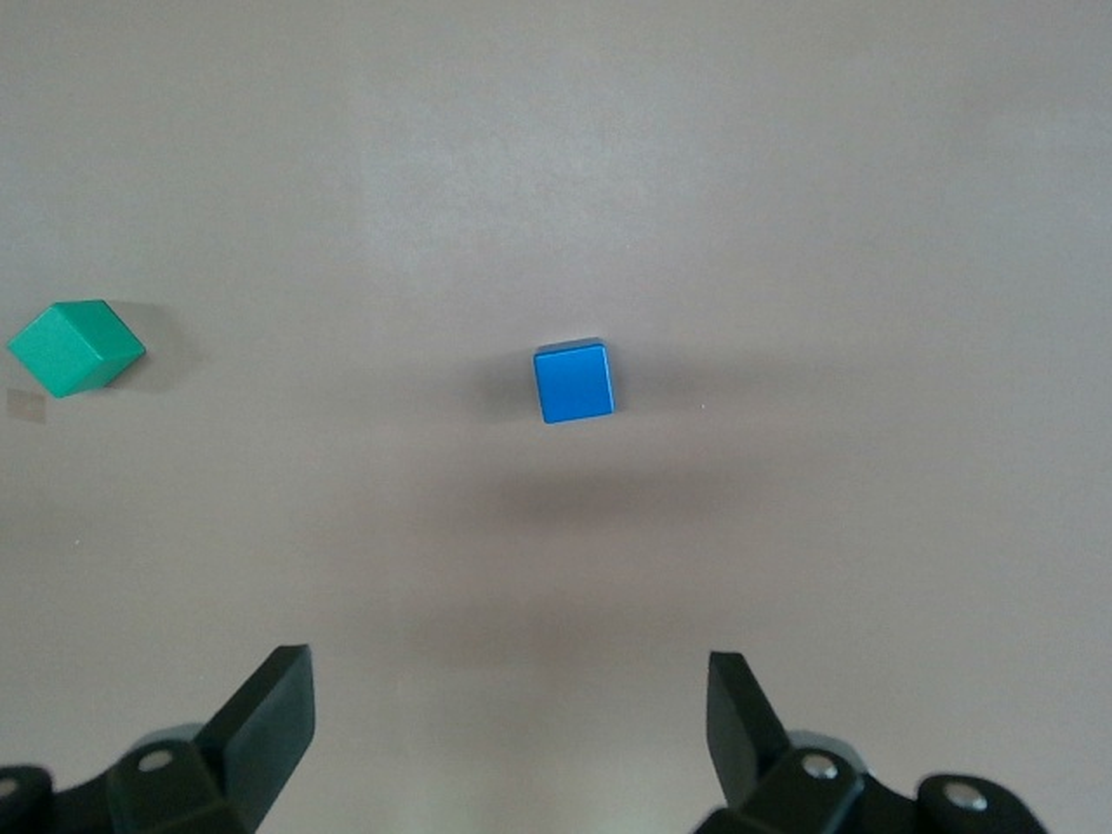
Hooking the green block at pixel (75, 348) and towing it rightward across the picture would take it which way, toward the centre or away from the centre?
[A] toward the centre [B] away from the centre
Answer: A
To touch the green block at pixel (75, 348) and then the blue block at pixel (574, 369), should the gripper travel to the right or left?
[A] right [B] left
Answer: A
